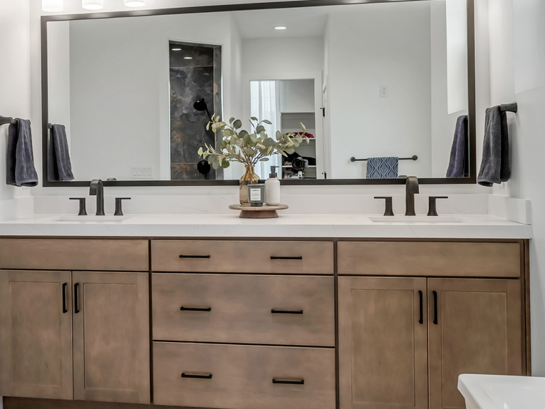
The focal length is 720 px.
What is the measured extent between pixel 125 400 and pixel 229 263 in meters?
0.75

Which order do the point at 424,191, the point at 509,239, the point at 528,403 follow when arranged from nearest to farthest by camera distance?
the point at 528,403 → the point at 509,239 → the point at 424,191

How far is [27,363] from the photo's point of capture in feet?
10.0

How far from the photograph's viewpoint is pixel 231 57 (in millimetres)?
3477

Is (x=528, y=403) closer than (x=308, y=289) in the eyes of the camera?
Yes

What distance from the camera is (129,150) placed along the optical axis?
3.51m

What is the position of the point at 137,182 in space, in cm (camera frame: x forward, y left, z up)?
(352, 68, 11)

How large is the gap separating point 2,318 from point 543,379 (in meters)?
2.18

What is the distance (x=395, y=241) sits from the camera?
2970 mm

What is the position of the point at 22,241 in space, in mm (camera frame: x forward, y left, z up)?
(3007, 1089, -159)

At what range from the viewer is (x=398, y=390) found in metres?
3.00

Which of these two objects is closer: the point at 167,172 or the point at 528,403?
the point at 528,403

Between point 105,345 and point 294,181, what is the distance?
3.85 ft

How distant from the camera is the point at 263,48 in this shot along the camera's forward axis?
347 cm

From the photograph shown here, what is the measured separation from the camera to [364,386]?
9.87 ft

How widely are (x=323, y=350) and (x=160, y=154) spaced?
4.02ft

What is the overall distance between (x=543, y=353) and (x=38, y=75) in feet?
8.41

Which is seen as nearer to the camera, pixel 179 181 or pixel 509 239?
pixel 509 239

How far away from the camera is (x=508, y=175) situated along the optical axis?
314 centimetres

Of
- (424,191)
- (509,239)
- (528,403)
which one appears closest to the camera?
(528,403)

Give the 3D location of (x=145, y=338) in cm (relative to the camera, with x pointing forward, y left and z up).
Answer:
(303, 55, -57)

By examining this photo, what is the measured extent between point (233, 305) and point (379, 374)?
2.08ft

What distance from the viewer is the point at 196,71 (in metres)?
3.49
